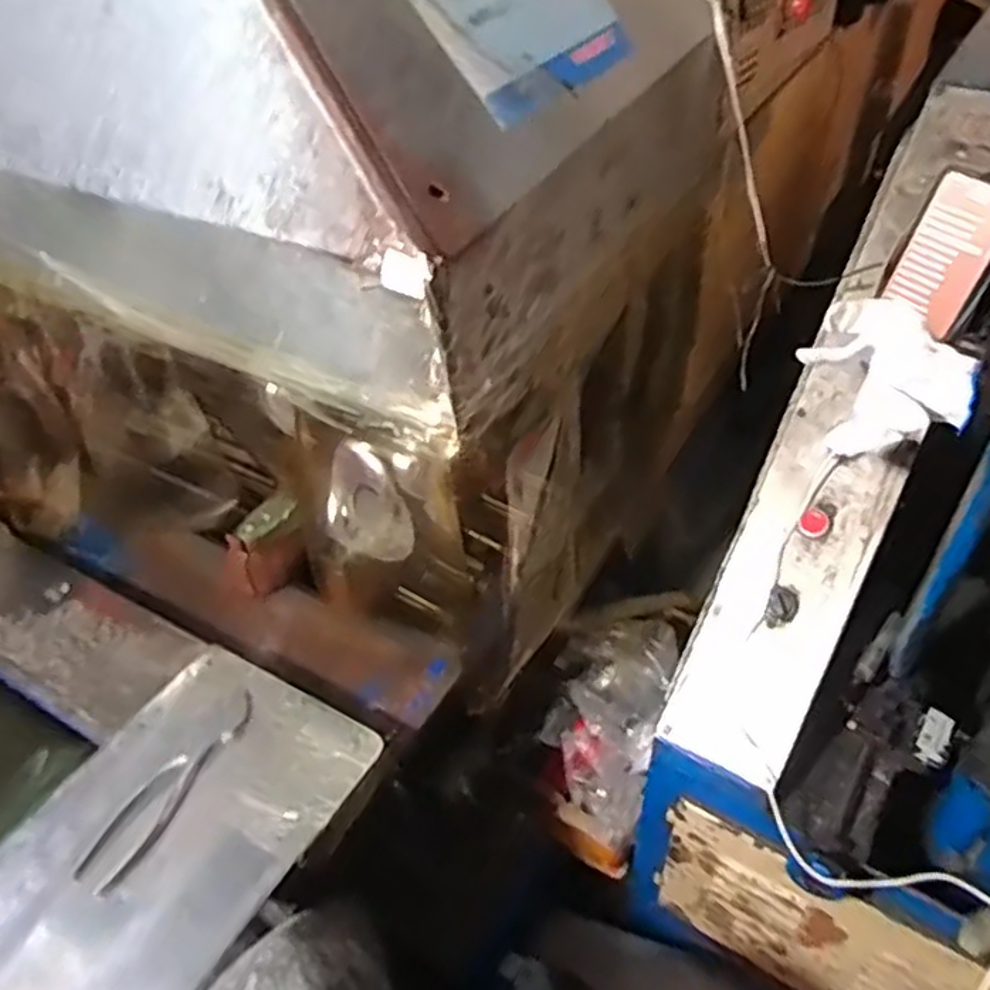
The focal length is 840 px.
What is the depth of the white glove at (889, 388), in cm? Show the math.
Endpoints: (797, 359), (976, 360)
True size ≈ 14.4 cm
Size in the image = √((976 − 797)² + (360 − 359)²) = 179 px
Depth = focal length × true size / size in the image = 840 × 14.4 / 179 = 67.6 cm
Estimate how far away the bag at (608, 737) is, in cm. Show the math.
Endpoints: (654, 619), (598, 842)
True size ≈ 31.5 cm
Size in the image = √((654 − 598)² + (842 − 619)²) = 230 px
Depth = focal length × true size / size in the image = 840 × 31.5 / 230 = 115.0 cm
